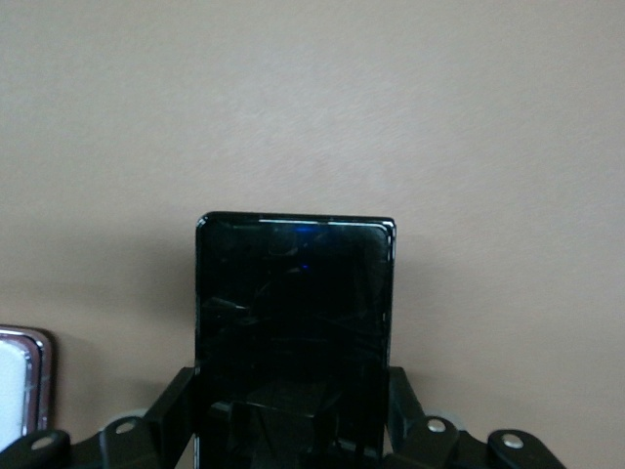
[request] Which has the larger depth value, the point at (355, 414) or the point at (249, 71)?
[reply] The point at (249, 71).
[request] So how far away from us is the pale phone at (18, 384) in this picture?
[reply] 14.0 centimetres.
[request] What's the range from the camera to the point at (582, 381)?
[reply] 16.9 centimetres.
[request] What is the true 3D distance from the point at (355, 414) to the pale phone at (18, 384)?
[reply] 12.5 centimetres.
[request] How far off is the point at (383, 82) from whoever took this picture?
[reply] 15.2 centimetres.
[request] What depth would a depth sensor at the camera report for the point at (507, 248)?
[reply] 16.2 centimetres.
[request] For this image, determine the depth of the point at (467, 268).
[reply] 16.1 centimetres.
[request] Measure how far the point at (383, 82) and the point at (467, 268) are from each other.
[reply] 8.5 centimetres.
